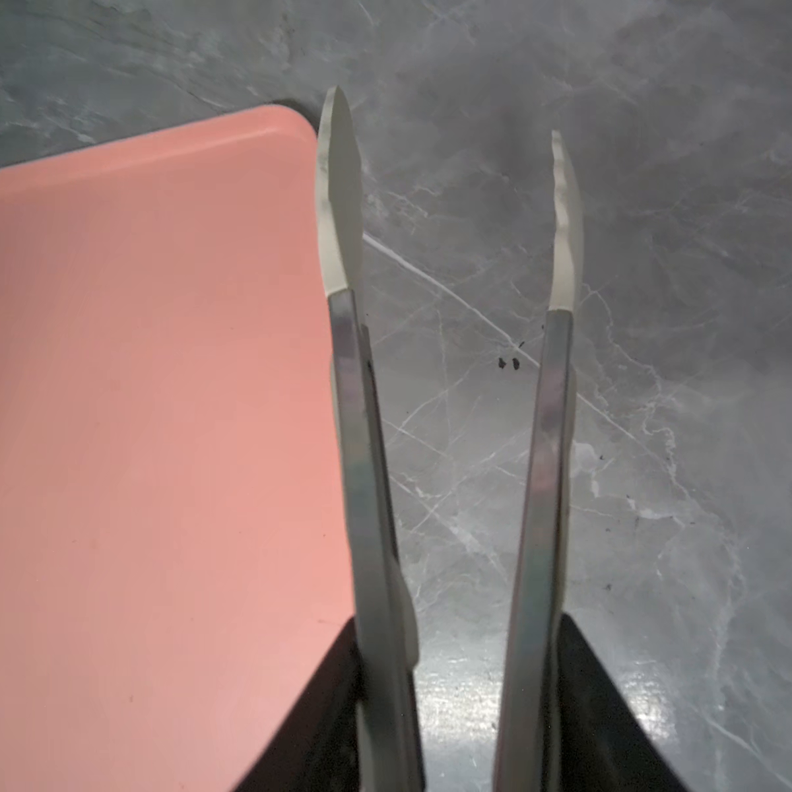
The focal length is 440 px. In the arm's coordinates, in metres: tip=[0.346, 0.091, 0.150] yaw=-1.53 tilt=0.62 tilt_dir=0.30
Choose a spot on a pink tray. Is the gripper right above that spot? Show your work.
Pink tray: at (138, 579)
Where the gripper would land: (500, 524)
Gap right in the picture ≈ -0.206 m
Gap up in the picture ≈ -0.033 m
Picture right, in the arm's axes = (cos(yaw), sin(yaw)) = (cos(-1.53), sin(-1.53)) = (0.041, -0.999)
Picture up, in the arm's axes = (-sin(yaw), cos(yaw)) = (0.999, 0.041)
Move = gap right × picture right + gap up × picture up = -0.206 × (0.041, -0.999) + (-0.033) × (0.999, 0.041) = (-0.041, 0.204) m
New position = tip + move = (0.346, 0.091) + (-0.041, 0.204) = (0.305, 0.295) m
Length of the move = √((-0.041)² + 0.204²) = 0.208 m
Lined up (within 0.02 m)? 0.208 ≥ 0.02, so no
